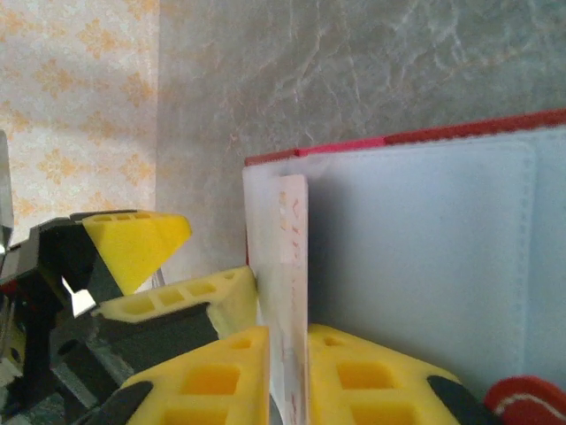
How far into the scene is the point at [487, 103], counting from the camera (millimetres)? Roughly is fine. Say it as you would aloud.
sixty-seven millimetres

How far into the scene is the point at [336, 22], counting from the camera (millimetres)? Roughly is fine. Say it as you would aloud.
one hundred thirteen millimetres

How far into the scene is the point at [433, 258], counting from the camera (millimetres)? Roughly is fine. Say it as you would aloud.
seventy-one millimetres

